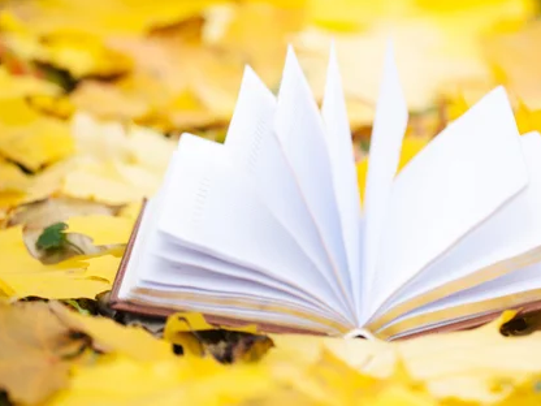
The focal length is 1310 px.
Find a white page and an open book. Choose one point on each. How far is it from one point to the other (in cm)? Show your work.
White page: pixel (381, 172), depth ~ 80.6 cm
Open book: pixel (341, 245), depth ~ 79.8 cm
Offset across the image ~ 5.1 cm
Depth offset = 80.6 - 79.8 = 0.8 cm
Total distance = sqrt(offset across the image**2 + depth offset**2) = sqrt(5.1**2 + 0.8**2) = 5.2 cm
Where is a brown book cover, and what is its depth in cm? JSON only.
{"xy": [445, 328], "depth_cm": 78.0}
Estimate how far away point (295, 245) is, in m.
0.79
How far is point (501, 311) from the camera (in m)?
0.78
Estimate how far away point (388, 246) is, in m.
0.81
